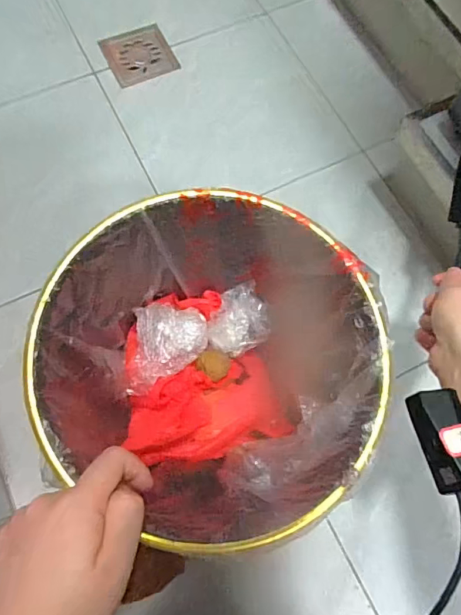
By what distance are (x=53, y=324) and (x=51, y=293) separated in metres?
0.021

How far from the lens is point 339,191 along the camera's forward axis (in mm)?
606

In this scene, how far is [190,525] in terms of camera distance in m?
0.322

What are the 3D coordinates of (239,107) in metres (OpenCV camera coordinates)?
(0.012, -0.287, 0.645)

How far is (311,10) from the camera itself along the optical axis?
0.700 m

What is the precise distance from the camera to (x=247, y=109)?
25.34 inches

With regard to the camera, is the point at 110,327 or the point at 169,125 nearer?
the point at 110,327

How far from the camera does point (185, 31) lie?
2.258 ft

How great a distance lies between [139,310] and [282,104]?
1.365ft

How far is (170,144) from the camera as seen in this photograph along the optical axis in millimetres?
616

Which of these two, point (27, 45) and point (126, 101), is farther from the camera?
point (27, 45)

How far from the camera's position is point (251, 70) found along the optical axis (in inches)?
26.15

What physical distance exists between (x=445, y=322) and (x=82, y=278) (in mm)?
286

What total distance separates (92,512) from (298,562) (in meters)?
0.322

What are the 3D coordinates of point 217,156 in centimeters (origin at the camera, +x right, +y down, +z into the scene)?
(-1.8, -20.8, 62.0)

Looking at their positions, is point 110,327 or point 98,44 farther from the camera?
point 98,44

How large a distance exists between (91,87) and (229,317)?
17.15 inches

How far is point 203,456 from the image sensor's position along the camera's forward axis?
0.386m

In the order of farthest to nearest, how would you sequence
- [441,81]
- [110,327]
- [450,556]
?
[441,81] → [450,556] → [110,327]

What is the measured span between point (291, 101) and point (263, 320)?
396mm

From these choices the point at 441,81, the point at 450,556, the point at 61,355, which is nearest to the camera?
the point at 61,355

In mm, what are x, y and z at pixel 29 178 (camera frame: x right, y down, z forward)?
(-267, -172, 598)

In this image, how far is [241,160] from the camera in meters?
0.622
